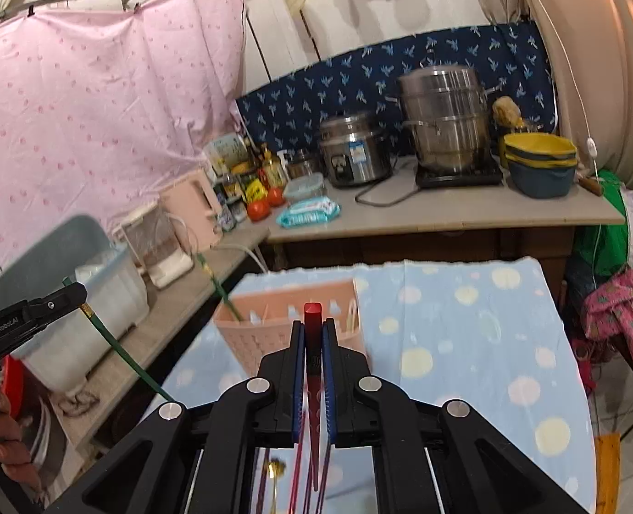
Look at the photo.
The depth of the blue dotted tablecloth at pixel <473, 341> is three hundred seventy-one millimetres.
The image puts the red chopstick at pixel <313, 364> at a depth of one hundred eleven millimetres.
From the viewpoint, the surface at <109, 369> is farther than the surface at <281, 381> by approximately three hundred ninety-four millimetres.
From the viewpoint of this photo, the gold spoon at pixel <274, 474> is two hundred seventy-nine millimetres away.
The image puts the surface at <342, 199> at a depth of nine hundred fifty-nine millimetres.
From the camera's viewpoint, the closer of the surface at <118, 117> and the surface at <405, 162> is the surface at <118, 117>.
From the blue dotted tablecloth at pixel <473, 341> to the gold spoon at pixel <274, 474> it is three hundred thirty-nine millimetres.
Straight-line distance, the surface at <109, 369> to the red chopstick at pixel <313, 364>: six hundred twenty millimetres.
